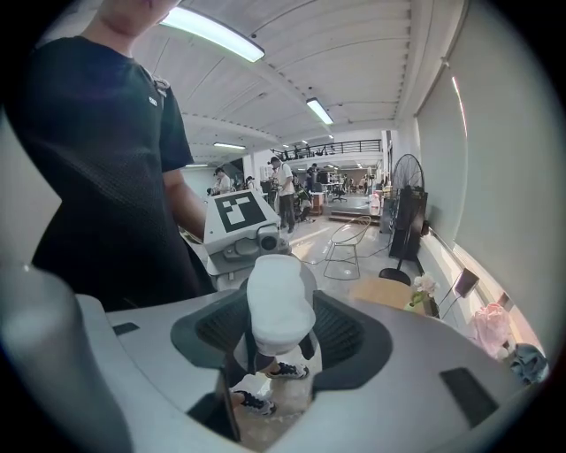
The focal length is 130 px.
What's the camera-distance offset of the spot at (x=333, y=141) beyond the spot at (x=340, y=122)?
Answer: 1.44 m
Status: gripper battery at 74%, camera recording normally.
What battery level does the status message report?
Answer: 74%
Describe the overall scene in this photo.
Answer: A wide, round-edged view shows a large indoor workspace with a white ceiling and strip lights. A person in dark clothing stands close by on the left next to a device with a black and white square marker, while other people and equipment are visible in the background. Along the right side there is a black fan and some flowers.
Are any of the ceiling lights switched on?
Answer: Yes, they are lit.
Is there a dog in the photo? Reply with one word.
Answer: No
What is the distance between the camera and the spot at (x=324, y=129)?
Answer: 3.40 m
